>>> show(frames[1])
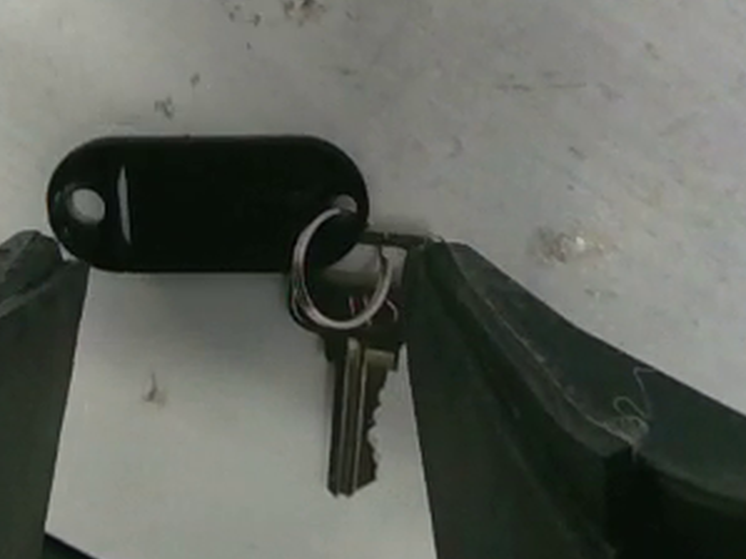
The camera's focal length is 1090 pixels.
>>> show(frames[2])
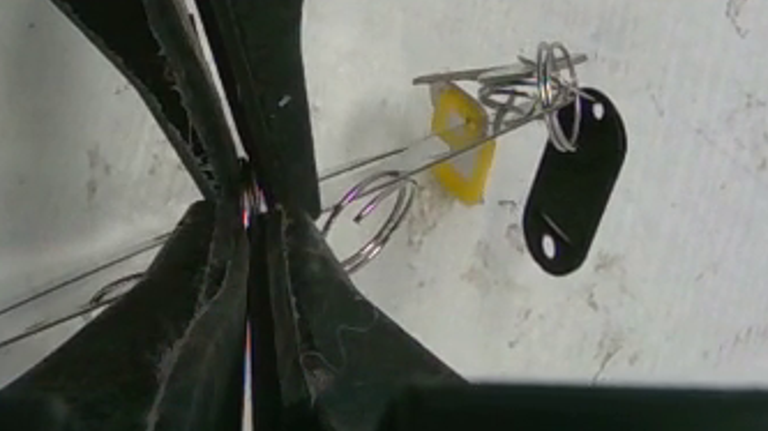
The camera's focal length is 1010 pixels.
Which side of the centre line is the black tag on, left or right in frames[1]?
left
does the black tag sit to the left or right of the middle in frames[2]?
right
